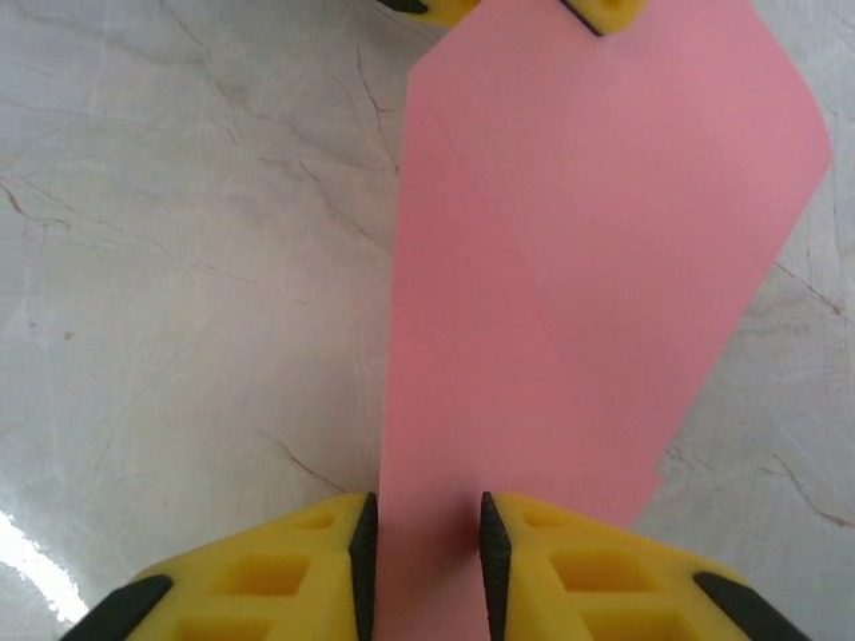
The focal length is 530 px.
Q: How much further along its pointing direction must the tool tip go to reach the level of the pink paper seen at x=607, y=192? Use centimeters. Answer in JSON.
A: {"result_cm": 5.0}
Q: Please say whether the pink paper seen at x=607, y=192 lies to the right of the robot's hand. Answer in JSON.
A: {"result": true}
